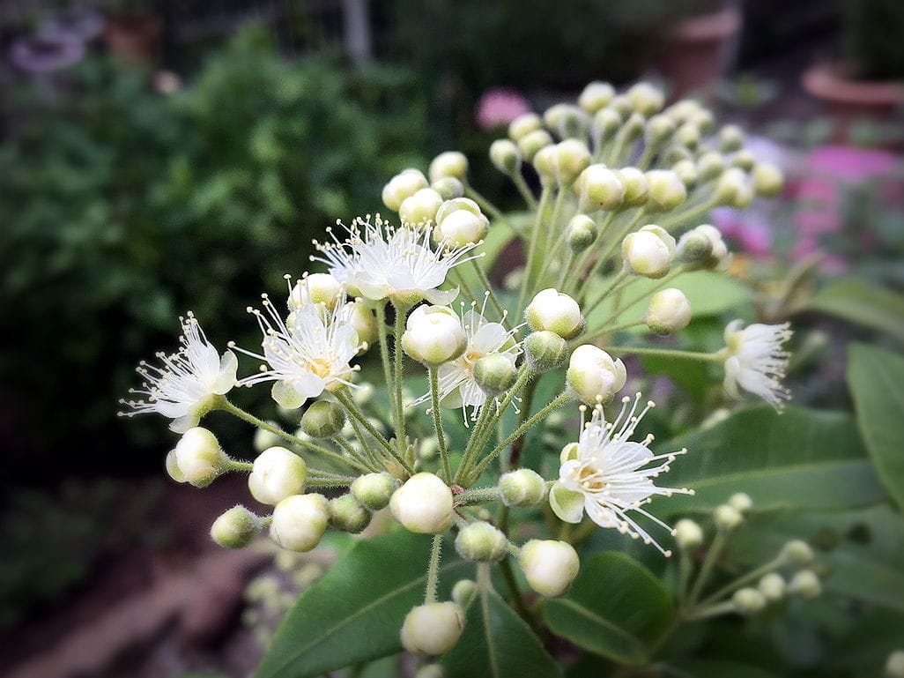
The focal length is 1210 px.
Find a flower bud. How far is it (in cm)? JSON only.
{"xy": [423, 504], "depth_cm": 11.5}
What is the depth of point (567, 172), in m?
0.14
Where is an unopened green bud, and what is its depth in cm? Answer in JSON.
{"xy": [481, 542], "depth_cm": 11.7}
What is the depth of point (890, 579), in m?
0.18
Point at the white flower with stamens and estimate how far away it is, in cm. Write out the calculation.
Pixel: (392, 260)
Endpoints: (316, 248), (466, 260)
Size in pixels = √((466 − 316)² + (260 − 248)²) = 150 px
Physical size ≈ 1.6 cm
Distance = focal length × physical size ÷ size in pixels = 1210 × 1.6 ÷ 150 = 12.9 cm
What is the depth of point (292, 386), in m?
0.12
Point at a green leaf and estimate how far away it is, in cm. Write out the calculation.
Pixel: (773, 462)
Endpoints: (657, 451), (867, 460)
Size in pixels = √((867 − 657)² + (460 − 451)²) = 210 px
Physical size ≈ 2.6 cm
Distance = focal length × physical size ÷ size in pixels = 1210 × 2.6 ÷ 210 = 15.0 cm
